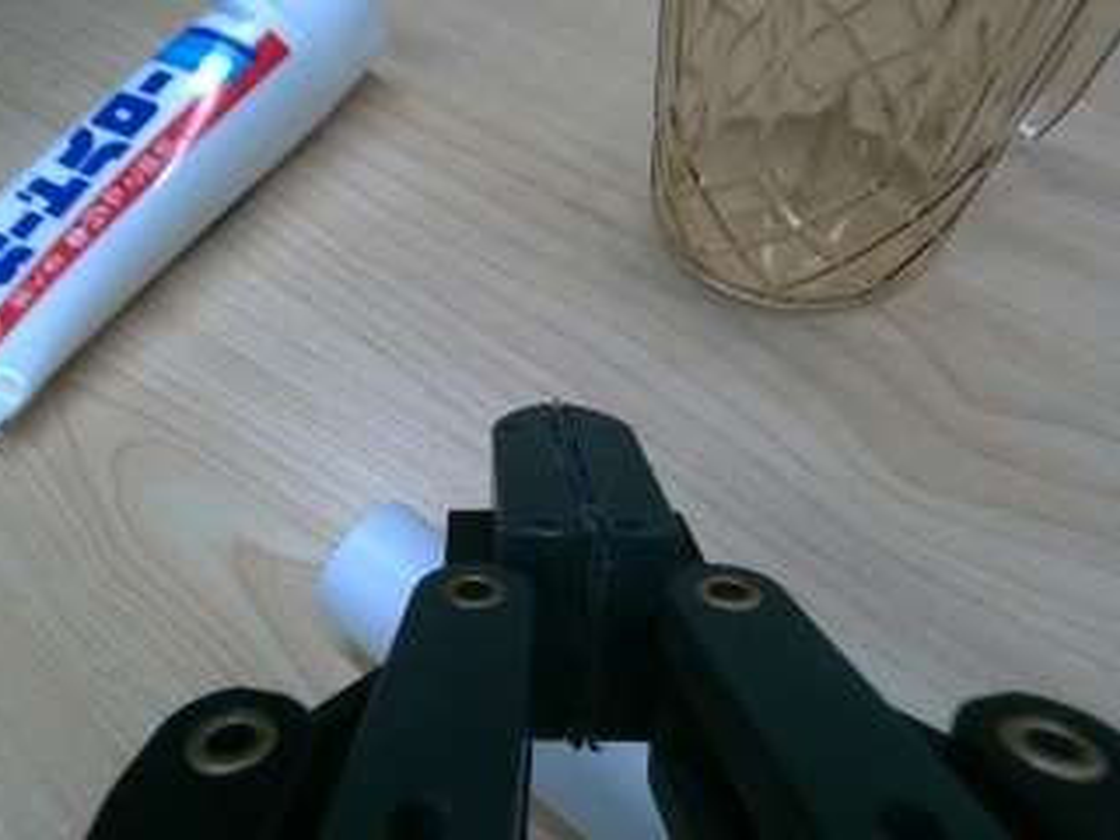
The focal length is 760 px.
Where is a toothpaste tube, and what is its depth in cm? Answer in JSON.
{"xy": [1, 306], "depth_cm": 17.9}
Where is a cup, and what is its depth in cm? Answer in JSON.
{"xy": [845, 110], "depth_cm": 12.9}
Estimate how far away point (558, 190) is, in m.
0.205
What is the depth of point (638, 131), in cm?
21.3
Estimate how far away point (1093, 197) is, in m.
0.184
